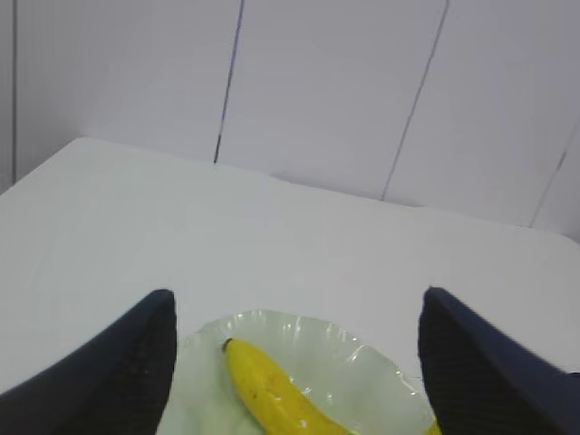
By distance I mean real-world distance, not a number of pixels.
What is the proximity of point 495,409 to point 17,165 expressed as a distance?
1.042 m

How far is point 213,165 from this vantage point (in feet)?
3.222

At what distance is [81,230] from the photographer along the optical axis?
591mm

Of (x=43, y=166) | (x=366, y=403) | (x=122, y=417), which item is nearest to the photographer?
(x=122, y=417)

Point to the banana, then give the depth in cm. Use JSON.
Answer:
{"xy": [273, 390], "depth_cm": 37.0}

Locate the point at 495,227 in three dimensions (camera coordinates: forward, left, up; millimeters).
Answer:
(1092, -499, -59)

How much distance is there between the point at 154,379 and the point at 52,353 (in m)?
0.354

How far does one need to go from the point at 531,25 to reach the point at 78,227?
3.173 ft

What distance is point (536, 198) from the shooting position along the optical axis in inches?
44.70

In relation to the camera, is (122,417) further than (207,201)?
No

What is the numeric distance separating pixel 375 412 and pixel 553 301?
0.525 m

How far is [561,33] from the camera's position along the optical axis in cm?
97.2

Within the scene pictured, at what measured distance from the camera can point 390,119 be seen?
3.301 ft

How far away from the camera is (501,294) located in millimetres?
743

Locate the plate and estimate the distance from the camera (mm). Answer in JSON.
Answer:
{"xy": [363, 354], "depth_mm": 429}

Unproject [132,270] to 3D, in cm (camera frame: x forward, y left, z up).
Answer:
(53.8, 18.9, -8.2)

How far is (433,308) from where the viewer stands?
10.9 cm

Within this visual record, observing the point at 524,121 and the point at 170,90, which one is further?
the point at 524,121

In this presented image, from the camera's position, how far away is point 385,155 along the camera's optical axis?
3.418 feet
